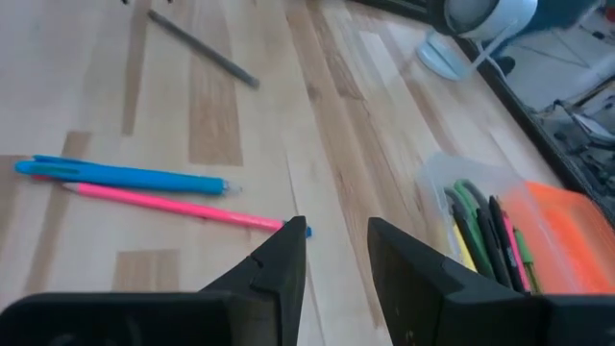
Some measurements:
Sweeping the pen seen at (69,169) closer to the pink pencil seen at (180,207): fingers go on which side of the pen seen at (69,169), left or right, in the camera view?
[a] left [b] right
a
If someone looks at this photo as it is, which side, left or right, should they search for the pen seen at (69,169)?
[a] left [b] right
a
